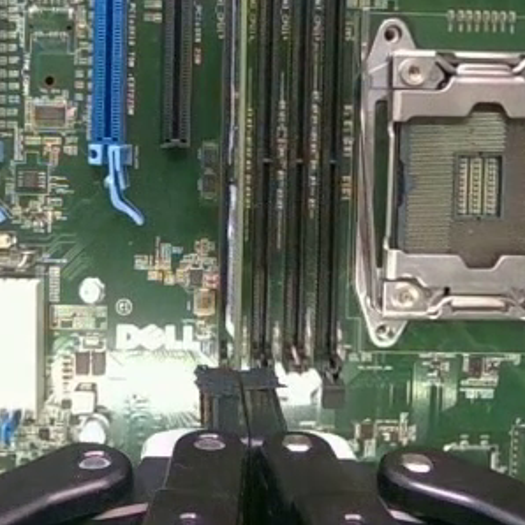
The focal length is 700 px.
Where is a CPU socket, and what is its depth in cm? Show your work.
Pixel: (483, 226)
Endpoints: (484, 320), (489, 54)
Size in the image = sqrt((489 - 484)^2 + (320 - 54)^2) = 266 px
Physical size ≈ 8.3 cm
Distance = focal length * physical size / size in the image = 700 * 8.3 / 266 = 21.8 cm
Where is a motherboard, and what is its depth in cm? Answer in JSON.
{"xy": [326, 64], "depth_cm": 21.6}
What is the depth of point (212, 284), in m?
0.220
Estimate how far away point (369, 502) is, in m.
0.089
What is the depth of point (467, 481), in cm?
9.6
